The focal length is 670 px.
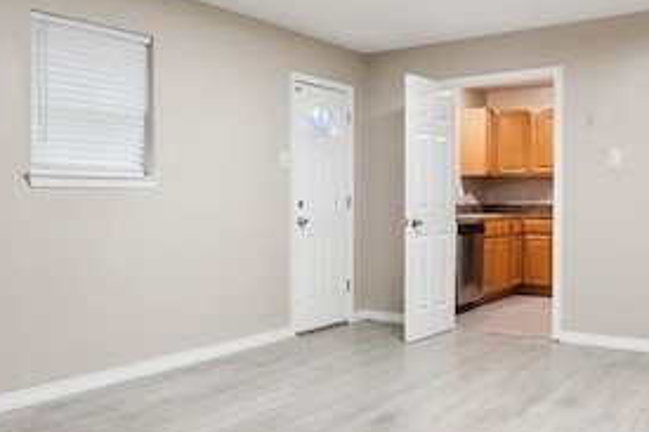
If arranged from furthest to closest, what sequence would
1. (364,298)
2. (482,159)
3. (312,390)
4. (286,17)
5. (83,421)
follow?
(482,159) > (364,298) > (286,17) > (312,390) > (83,421)

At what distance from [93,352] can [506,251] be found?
224 inches

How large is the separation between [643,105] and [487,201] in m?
3.80

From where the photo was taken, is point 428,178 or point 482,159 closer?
point 428,178

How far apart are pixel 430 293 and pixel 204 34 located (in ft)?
9.57

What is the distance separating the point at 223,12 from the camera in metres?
5.03

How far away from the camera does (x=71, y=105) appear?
387 cm

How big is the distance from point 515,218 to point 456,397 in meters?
4.84

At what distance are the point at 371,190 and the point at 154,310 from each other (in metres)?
2.91

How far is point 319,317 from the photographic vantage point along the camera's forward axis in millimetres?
6121

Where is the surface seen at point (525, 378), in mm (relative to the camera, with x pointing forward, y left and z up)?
(4673, -1240, -1048)

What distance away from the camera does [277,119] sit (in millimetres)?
5574

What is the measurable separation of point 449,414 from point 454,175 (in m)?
3.17

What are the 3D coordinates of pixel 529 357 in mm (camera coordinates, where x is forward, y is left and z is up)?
(5283, -1434, -1029)

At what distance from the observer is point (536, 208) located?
9085 mm

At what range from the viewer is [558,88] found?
5.92 m

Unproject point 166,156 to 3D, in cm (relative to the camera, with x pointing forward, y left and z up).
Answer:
(451, 110, 41)

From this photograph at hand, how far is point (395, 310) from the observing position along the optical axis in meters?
6.64

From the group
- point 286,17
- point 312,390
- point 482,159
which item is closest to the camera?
point 312,390

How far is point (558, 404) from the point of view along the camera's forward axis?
13.5 feet

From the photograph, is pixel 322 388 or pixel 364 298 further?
pixel 364 298

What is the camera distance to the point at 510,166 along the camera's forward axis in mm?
8621

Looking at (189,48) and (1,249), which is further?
(189,48)
